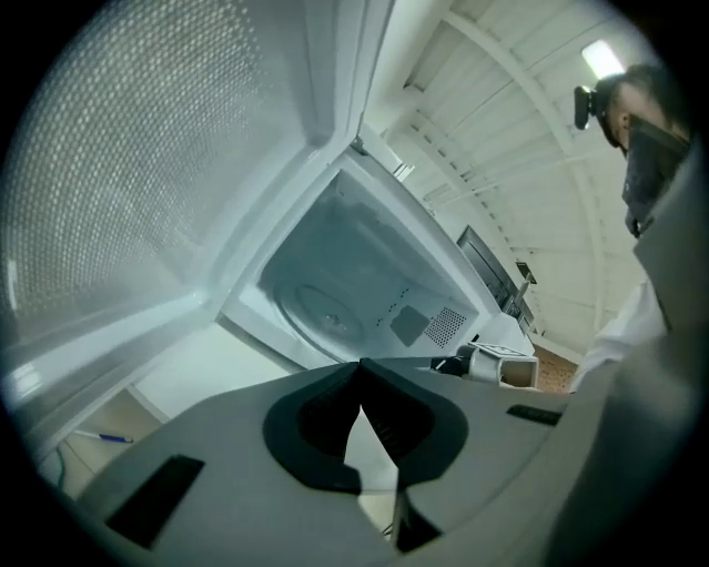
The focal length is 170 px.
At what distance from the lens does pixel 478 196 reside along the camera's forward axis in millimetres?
2136

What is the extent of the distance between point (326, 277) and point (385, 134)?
1.91 m

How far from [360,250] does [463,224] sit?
3.44 m

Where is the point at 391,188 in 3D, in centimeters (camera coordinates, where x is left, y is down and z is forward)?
(-3.9, -10.2, 16.2)

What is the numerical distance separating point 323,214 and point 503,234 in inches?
136.45

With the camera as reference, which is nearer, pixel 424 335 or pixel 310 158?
pixel 310 158

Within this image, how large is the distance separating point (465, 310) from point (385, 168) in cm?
25.0

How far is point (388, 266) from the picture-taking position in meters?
0.44

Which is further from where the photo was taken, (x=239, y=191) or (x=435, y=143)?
(x=435, y=143)

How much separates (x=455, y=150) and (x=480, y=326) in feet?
8.80

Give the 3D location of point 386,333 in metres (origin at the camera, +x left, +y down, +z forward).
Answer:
(-0.080, 0.124, 0.402)

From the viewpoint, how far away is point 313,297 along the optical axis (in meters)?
0.36

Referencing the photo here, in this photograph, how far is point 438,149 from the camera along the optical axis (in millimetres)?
1893

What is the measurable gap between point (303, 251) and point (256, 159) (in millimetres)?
329

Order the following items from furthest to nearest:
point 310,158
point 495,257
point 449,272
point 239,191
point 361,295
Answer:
point 495,257 → point 361,295 → point 449,272 → point 310,158 → point 239,191

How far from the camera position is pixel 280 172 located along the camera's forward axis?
9.7 centimetres

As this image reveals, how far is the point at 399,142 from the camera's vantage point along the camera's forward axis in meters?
2.15

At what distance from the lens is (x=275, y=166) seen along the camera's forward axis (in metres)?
0.09

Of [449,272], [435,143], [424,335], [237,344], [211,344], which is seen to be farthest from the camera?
[435,143]

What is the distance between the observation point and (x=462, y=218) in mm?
2743

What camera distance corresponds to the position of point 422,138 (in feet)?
6.26

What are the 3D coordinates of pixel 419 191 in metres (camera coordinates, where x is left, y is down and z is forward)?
(-1.314, -1.858, 2.987)

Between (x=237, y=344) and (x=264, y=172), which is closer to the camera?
(x=264, y=172)
